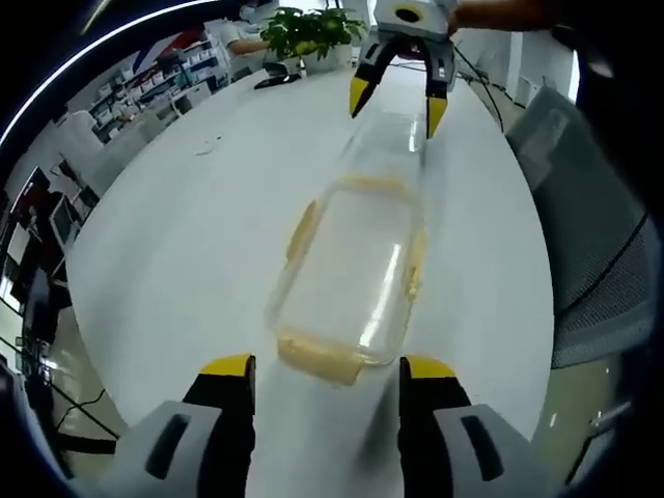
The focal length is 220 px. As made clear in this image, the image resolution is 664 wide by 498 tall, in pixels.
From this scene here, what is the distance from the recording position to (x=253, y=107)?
461mm

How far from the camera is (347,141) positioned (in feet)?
0.95

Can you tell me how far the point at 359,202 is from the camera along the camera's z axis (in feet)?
0.72

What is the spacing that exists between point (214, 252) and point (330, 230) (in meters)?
0.13

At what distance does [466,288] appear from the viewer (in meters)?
0.16

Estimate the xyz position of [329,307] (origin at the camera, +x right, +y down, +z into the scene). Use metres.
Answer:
(0.001, 0.040, 0.170)

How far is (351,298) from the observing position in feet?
0.56

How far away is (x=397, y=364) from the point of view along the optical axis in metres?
0.14

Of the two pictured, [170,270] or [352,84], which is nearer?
[352,84]

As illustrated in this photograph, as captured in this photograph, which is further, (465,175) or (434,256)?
(465,175)

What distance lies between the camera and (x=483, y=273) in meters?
0.16

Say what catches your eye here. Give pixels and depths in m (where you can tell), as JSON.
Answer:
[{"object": "clear lid", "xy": [392, 145]}, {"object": "clear plastic container", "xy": [348, 270]}, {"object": "white table", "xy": [176, 239], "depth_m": 0.239}, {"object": "potted plant", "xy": [311, 31]}]

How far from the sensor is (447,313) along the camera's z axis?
15.2cm

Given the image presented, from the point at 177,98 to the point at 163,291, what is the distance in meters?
3.33

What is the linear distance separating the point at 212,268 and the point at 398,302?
0.600 feet

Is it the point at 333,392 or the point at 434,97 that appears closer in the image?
the point at 333,392

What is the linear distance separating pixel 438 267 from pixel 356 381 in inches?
4.55

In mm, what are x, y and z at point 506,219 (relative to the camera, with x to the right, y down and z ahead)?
(205, -43, 187)
